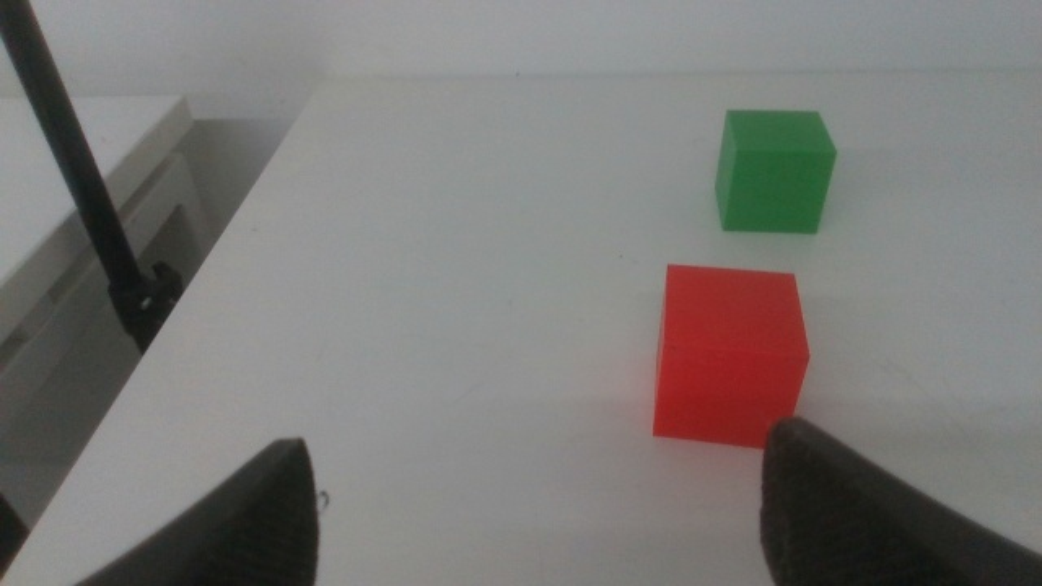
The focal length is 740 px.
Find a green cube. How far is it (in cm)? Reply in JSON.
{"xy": [777, 170], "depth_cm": 39.3}
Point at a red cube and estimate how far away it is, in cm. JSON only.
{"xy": [731, 357], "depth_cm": 26.8}
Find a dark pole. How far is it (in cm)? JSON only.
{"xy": [82, 181], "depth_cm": 39.6}
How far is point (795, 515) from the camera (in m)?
0.105
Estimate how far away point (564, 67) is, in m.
0.600
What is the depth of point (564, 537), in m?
0.263
